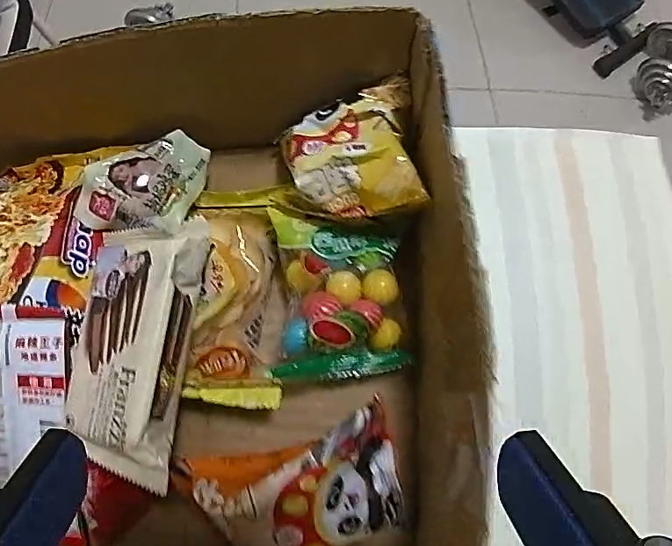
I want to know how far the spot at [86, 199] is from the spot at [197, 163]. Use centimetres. 6 centimeters
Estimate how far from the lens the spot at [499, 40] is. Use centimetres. 119 centimeters
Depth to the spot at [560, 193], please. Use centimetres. 31 centimeters
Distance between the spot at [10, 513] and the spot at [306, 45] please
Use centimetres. 22 centimeters
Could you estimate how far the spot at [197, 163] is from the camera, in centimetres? 28 centimeters
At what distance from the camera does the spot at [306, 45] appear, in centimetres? 23 centimeters
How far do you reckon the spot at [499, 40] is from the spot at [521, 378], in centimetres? 114 centimeters
